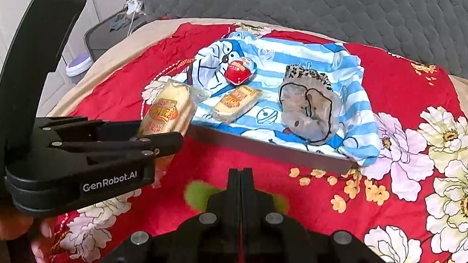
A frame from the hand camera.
Question: If you kept only the pixel columns with index below width / 2, would the part of the cloth located at 355,141 still be visible?
Answer: no

Question: Was the camera aimed too far right to have the cloth located at 355,141 centred?
Answer: no

